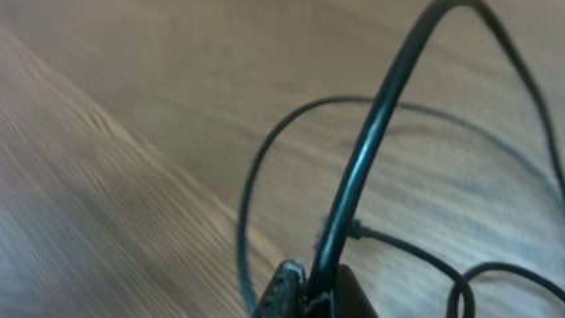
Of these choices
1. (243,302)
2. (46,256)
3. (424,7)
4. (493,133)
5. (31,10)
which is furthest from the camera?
(31,10)

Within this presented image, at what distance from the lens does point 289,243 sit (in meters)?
0.341

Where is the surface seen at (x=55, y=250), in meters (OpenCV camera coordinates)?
(-0.206, 0.082, 0.427)

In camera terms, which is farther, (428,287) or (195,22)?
(195,22)

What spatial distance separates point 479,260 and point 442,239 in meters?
0.028

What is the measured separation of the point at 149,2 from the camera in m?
0.510

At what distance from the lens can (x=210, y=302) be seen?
13.77 inches

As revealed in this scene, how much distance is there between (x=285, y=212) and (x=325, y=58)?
5.66 inches

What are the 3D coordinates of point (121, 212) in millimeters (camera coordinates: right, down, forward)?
(-144, 48, 414)

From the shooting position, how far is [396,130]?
0.340m

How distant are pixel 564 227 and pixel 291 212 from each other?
193 millimetres

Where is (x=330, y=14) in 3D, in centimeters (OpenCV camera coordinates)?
(4.7, -13.9, 40.6)

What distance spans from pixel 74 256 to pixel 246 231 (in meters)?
0.169

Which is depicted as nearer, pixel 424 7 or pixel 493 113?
pixel 493 113

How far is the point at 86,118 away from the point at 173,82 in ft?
0.345

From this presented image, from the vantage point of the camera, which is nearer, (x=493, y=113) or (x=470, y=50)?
(x=493, y=113)

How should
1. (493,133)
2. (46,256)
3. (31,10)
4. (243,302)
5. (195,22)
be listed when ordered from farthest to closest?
(31,10) → (195,22) → (46,256) → (243,302) → (493,133)

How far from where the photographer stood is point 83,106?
48.4cm

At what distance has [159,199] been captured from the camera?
403 mm

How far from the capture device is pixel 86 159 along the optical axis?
45.5 cm

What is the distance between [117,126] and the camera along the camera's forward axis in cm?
45.4

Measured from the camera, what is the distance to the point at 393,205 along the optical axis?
32.1 centimetres

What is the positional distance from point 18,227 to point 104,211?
100 mm
